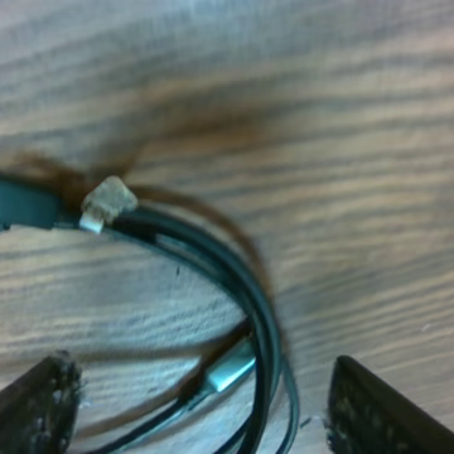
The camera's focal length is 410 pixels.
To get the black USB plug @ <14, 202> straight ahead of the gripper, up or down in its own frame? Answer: Shift up.
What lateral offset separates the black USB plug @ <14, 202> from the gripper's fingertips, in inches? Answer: It comes to 2.3 inches to the left.
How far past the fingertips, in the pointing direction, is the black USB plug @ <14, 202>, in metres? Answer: 0.038 metres or so.
